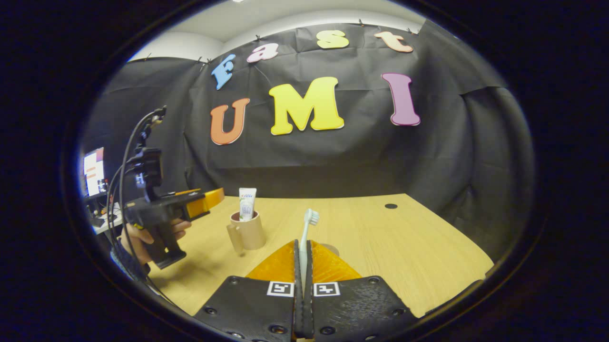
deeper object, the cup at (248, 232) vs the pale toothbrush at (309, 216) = the cup
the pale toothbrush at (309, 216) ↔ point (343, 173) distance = 536 mm
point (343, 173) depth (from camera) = 685 mm
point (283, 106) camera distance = 697 mm
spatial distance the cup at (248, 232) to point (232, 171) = 594 mm
